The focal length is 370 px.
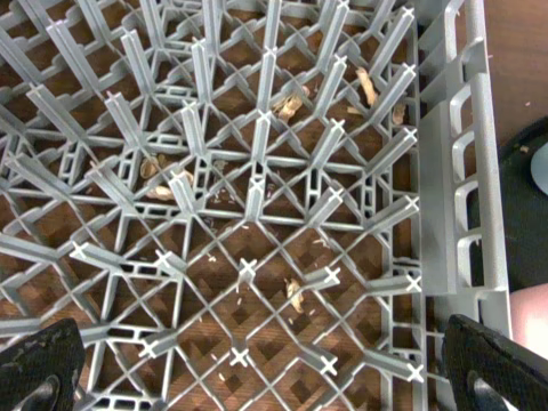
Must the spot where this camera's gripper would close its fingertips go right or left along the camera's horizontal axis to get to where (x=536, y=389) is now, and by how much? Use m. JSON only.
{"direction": "right", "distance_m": 0.049}

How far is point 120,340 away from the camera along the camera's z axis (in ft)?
0.919

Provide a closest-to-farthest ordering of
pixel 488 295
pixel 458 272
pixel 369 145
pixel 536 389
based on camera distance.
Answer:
pixel 536 389 < pixel 488 295 < pixel 458 272 < pixel 369 145

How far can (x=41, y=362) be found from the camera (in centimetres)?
7.7

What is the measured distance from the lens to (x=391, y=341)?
11.80 inches

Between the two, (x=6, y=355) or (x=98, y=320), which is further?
(x=98, y=320)

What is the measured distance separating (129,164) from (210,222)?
0.285 feet

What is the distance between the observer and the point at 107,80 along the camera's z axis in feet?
1.124

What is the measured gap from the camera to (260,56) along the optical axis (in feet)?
1.201

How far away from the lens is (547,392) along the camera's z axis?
0.205ft

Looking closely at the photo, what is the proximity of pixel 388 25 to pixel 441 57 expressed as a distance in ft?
0.258

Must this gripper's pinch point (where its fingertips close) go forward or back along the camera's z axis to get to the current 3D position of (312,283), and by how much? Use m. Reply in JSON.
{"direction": "forward", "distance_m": 0.173}

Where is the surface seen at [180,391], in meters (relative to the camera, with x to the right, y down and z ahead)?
(-0.072, 0.143, 0.282)

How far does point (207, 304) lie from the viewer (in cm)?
28.8

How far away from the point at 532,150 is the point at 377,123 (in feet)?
0.545

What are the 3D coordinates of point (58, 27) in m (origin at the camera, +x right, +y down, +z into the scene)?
(-0.158, -0.131, 0.267)

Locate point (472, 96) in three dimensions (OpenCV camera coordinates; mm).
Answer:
(150, -82, 282)

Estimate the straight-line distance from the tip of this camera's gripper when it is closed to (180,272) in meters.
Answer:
0.188

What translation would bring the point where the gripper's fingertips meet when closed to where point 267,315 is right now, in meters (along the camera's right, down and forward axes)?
(-0.002, 0.058, 0.215)

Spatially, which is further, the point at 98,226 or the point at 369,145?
the point at 369,145

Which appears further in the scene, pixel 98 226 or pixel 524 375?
pixel 98 226

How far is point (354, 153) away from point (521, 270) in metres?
0.186

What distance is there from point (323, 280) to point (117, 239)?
0.171 meters

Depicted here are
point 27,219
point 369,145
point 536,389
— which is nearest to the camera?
point 536,389

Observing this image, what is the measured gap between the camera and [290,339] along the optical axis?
0.308m

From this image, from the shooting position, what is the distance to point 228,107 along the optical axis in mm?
355

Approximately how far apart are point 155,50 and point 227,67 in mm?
71
